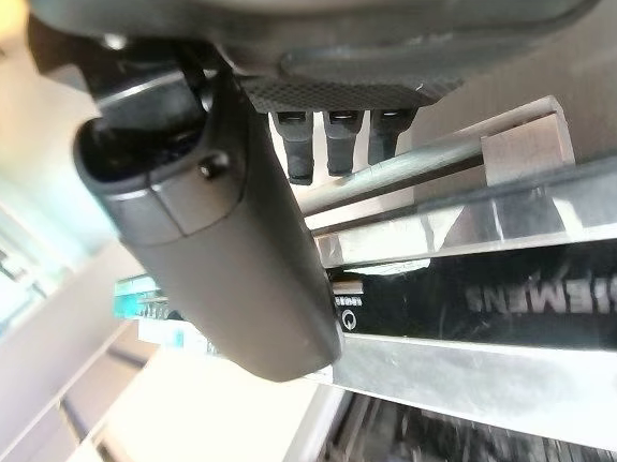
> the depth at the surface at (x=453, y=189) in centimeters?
11.4 cm
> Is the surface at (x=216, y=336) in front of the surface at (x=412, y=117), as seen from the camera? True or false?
true
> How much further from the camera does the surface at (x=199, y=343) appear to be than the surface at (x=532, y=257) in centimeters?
13.6 cm
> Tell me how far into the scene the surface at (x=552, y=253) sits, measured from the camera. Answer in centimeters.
7.8 cm
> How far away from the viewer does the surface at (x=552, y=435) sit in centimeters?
8.4 cm
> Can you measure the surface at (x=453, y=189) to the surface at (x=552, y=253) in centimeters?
4.2 cm
